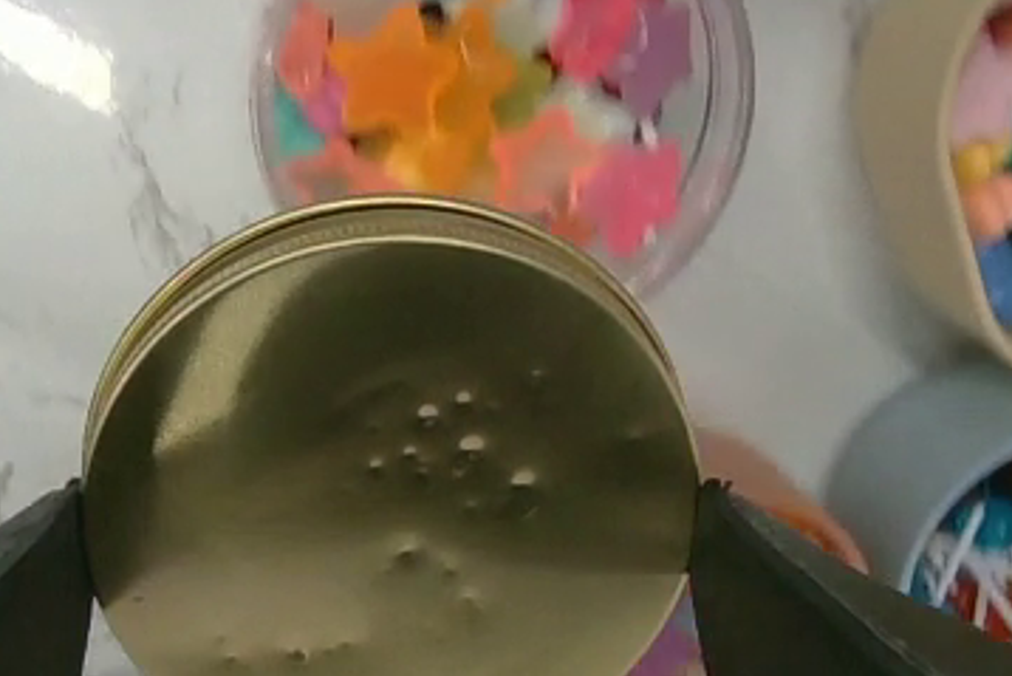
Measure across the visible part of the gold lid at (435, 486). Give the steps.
True size ≈ 7.9 cm
Endpoints: (83, 486), (696, 486)
Size in pixels = 696 - 83 = 613 px
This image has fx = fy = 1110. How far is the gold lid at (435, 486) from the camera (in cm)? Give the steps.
Distance = focal length * true size / size in pixels = 1110 * 7.9 / 613 = 14.3 cm
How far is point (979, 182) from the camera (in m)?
0.235
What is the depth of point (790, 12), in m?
0.240
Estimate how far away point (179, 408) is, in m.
0.136
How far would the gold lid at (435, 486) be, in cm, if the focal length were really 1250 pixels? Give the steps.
Distance = focal length * true size / size in pixels = 1250 * 7.9 / 613 = 16.1 cm
